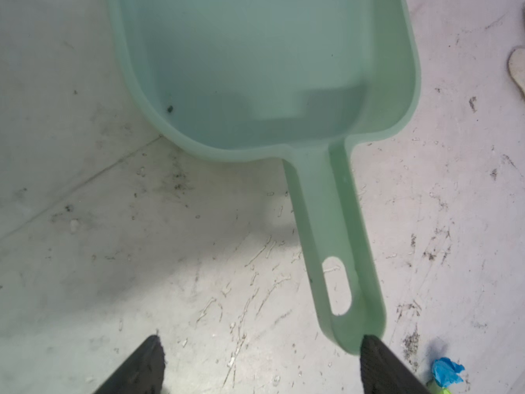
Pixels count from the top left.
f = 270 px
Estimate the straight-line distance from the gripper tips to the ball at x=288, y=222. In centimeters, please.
can't see any ball
How far do you have to raise or lower the gripper, in its own frame, to point straight at the mint green plastic dustpan at x=262, y=60 (centimeters)?
up: 8.8
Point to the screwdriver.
no screwdriver in this image
